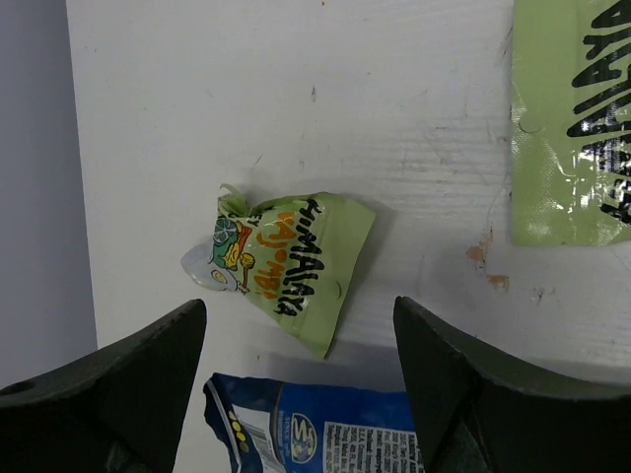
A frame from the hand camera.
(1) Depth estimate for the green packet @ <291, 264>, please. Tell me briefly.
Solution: Around 19.3 centimeters.
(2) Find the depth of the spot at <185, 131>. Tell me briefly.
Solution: Roughly 23.5 centimeters from the viewpoint.
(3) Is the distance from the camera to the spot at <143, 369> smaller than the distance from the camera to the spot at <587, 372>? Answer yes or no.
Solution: Yes.
